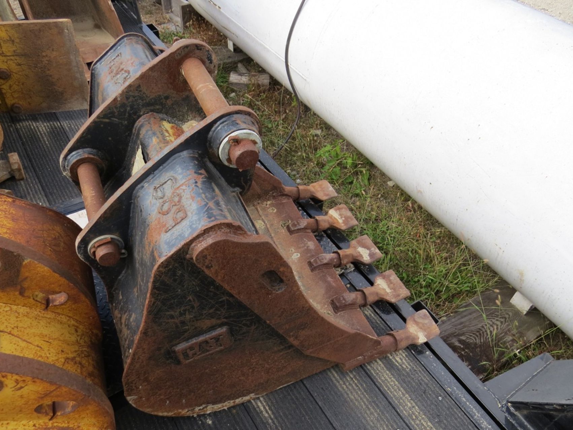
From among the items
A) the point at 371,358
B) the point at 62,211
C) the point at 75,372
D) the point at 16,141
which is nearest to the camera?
the point at 75,372

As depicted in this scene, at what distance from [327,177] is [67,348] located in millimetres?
2043

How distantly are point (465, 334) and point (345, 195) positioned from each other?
1143 millimetres

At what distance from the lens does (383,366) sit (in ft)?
5.63

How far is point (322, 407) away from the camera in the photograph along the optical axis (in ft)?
5.25

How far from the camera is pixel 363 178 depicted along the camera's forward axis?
2988mm

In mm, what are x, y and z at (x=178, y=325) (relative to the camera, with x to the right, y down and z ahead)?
(-279, 285, 1214)

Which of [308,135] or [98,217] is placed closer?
[98,217]

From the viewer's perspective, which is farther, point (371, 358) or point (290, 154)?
point (290, 154)

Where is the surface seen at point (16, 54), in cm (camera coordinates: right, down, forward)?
(-144, -86, 250)

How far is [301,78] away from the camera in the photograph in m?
2.81

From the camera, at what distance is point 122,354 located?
1347 mm

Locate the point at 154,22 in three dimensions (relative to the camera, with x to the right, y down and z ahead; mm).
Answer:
(-1286, -1879, 4579)

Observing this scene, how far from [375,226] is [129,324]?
5.54ft

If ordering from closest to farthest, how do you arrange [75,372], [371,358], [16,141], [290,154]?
1. [75,372]
2. [371,358]
3. [16,141]
4. [290,154]

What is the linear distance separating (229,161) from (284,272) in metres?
0.33

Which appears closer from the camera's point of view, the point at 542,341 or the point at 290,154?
the point at 542,341

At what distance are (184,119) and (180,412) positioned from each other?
38.1 inches

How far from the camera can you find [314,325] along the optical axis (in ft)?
4.66

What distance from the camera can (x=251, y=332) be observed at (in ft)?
4.41

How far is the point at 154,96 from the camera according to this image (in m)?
1.53

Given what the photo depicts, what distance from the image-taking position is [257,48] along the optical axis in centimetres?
316

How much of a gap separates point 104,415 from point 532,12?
2210 millimetres
